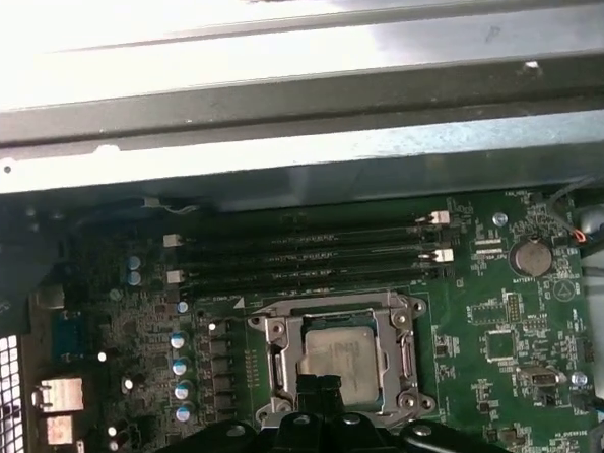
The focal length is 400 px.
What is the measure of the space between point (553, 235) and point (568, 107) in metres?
0.174

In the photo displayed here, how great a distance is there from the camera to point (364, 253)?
9.20 inches

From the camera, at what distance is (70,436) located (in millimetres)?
202

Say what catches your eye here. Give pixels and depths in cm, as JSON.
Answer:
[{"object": "cpu", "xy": [351, 352], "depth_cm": 22.3}]

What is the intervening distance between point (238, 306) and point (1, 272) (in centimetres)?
11.7

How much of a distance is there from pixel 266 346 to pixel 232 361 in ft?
0.073

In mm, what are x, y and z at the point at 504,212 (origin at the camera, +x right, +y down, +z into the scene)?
(117, -8, 237)

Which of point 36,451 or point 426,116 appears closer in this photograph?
point 426,116

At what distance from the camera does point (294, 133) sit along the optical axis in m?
0.088

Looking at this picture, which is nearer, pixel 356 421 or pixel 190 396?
pixel 356 421

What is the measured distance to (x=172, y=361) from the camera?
0.231 metres

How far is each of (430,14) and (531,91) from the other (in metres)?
0.215

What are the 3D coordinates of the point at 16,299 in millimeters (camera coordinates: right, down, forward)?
(-128, 33, 174)

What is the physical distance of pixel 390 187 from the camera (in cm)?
20.1

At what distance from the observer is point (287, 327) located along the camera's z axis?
22.3cm

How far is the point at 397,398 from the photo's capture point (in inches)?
8.81

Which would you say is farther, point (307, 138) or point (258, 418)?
point (258, 418)

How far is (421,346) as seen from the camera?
0.231 m
